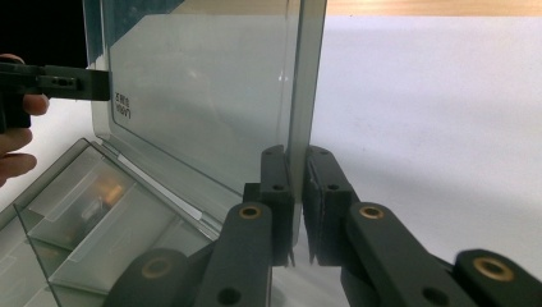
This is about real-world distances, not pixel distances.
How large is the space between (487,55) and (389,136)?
0.085 meters

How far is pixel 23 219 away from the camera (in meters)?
0.183

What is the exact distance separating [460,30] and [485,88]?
0.061m

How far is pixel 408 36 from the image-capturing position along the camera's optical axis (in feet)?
0.695

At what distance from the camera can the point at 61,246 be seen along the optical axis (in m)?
0.173

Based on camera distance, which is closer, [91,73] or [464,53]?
[464,53]

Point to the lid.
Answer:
(197,90)

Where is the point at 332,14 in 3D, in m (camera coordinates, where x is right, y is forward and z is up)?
(0.061, 0.270, 0.135)

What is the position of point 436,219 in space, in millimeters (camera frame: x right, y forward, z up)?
(79, 131, -31)

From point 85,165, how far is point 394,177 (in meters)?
0.207

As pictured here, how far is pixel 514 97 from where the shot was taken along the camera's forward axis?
152 millimetres

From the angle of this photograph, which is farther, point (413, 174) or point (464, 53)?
point (464, 53)

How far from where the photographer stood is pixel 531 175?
127 millimetres

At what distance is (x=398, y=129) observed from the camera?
16.7 cm

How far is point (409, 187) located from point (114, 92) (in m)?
0.220

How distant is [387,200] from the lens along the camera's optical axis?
144 millimetres

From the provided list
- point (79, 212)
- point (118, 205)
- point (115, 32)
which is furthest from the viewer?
point (115, 32)

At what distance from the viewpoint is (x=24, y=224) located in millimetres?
179
